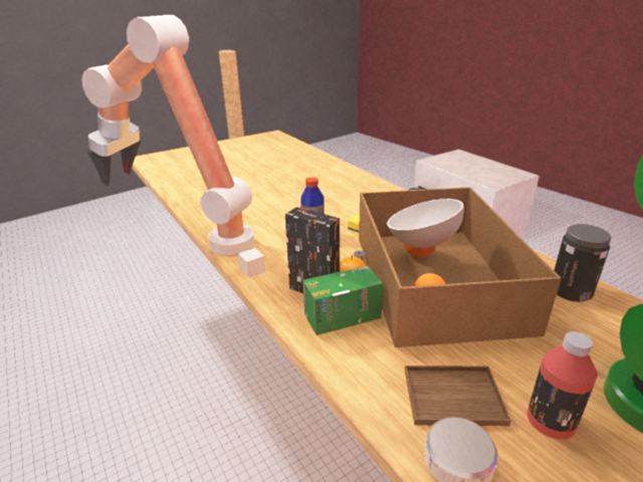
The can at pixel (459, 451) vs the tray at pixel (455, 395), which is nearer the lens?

the can

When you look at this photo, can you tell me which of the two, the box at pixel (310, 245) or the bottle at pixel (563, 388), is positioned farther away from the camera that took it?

the box

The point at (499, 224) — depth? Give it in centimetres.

90.0cm

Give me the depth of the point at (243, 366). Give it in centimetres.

185.8cm

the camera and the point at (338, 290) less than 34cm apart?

nope

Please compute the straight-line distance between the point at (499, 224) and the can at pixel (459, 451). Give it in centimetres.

49.5cm

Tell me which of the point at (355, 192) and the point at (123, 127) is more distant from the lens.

the point at (355, 192)

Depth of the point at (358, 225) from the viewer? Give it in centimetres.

109.9cm

